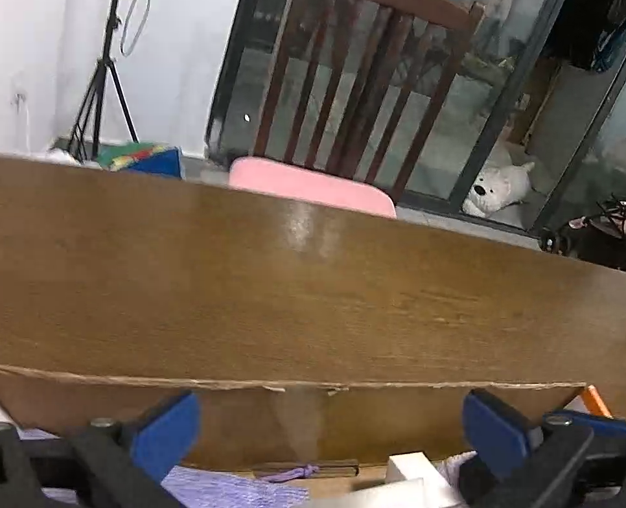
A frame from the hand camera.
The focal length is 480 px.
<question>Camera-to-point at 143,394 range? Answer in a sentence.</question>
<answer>Relative to the camera, the point at 143,394 sits at a depth of 18.0 centimetres.</answer>
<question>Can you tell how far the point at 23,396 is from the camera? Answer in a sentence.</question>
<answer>Seen from the camera, the point at 23,396 lies at a depth of 16.7 centimetres.</answer>
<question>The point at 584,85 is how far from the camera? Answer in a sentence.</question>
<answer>The depth of the point at 584,85 is 212.1 centimetres.</answer>
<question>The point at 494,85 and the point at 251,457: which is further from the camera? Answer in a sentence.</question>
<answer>Of the two, the point at 494,85 and the point at 251,457, the farther is the point at 494,85.</answer>
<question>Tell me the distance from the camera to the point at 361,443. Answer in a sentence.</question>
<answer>The z-distance from the camera to the point at 361,443 is 23.6 centimetres.</answer>
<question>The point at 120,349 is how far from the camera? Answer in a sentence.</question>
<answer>In camera coordinates, the point at 120,349 has a depth of 26.5 centimetres.</answer>
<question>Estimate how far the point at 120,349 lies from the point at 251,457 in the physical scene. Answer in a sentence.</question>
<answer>distance from the point at 251,457 to the point at 120,349 is roughly 10.4 centimetres</answer>
